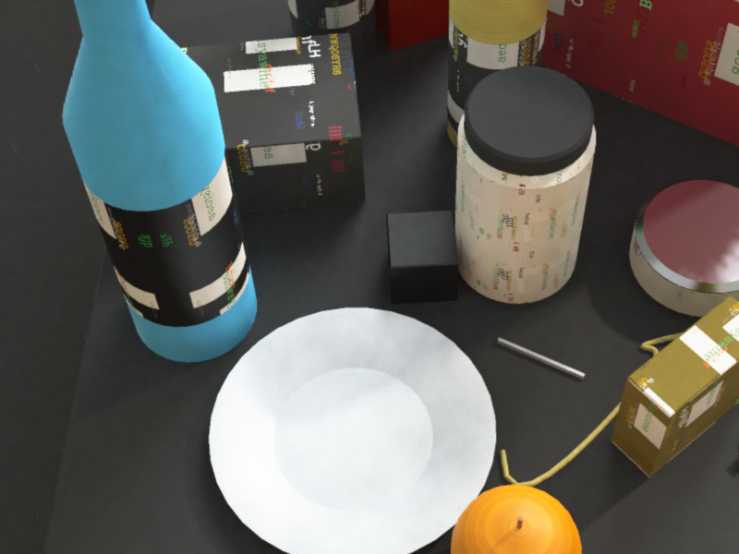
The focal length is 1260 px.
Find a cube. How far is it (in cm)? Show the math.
Location: (422, 257)
Opposite edges: (420, 211), (425, 301)
Apparent span = √((425 - 420)² + (301 - 211)²) = 90 px
Real span ≈ 5.5 cm
Distance from the camera = focal length × real span / apparent span = 1260 × 5.5 / 90 = 77.0 cm
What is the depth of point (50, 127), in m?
1.892
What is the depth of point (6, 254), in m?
1.763
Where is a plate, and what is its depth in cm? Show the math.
Location: (352, 434)
Opposite edges: (210, 431), (495, 431)
Apparent span = 495 - 210 = 285 px
Real span ≈ 16.1 cm
Distance from the camera = focal length × real span / apparent span = 1260 × 16.1 / 285 = 71.2 cm
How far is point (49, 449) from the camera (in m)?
1.589
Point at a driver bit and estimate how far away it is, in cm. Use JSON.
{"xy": [540, 358], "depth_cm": 74.8}
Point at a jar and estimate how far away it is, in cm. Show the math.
Location: (522, 182)
Opposite edges: (456, 182), (587, 186)
Apparent span = √((587 - 456)² + (186 - 182)²) = 131 px
Real span ≈ 7.3 cm
Distance from the camera = focal length × real span / apparent span = 1260 × 7.3 / 131 = 70.2 cm
